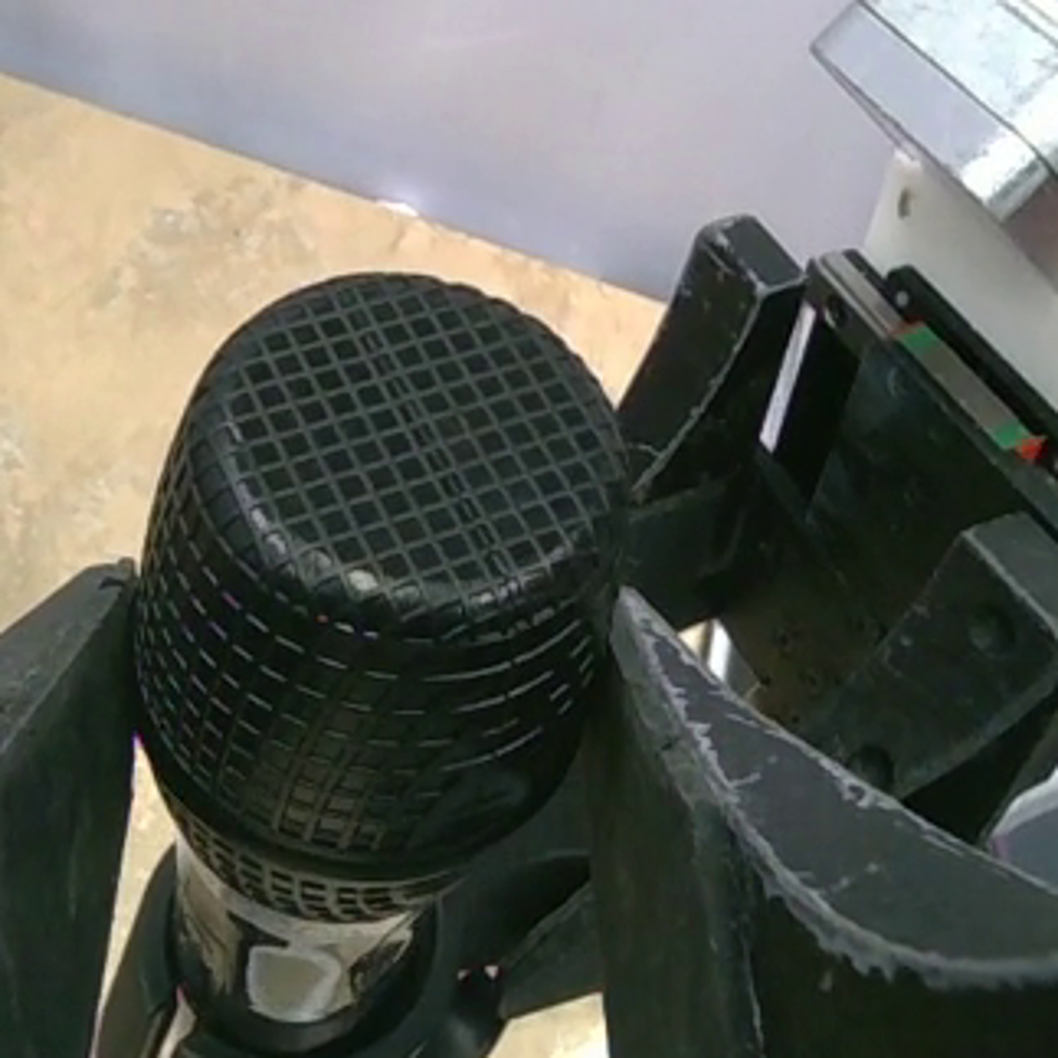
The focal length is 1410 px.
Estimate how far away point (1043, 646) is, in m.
0.192
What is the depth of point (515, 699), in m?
0.109
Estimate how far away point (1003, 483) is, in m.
0.209
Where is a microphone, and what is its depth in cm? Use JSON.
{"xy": [375, 591], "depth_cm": 10.1}
